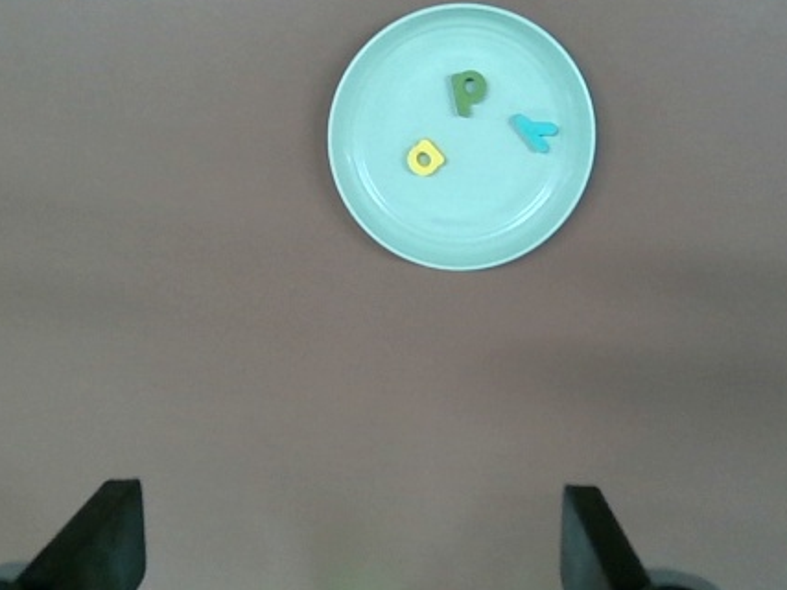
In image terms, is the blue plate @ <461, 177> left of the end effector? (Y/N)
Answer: N
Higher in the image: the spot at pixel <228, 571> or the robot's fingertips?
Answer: the robot's fingertips
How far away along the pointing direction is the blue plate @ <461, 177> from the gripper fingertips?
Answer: 16.0 inches
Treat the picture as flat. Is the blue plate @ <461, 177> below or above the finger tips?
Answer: above
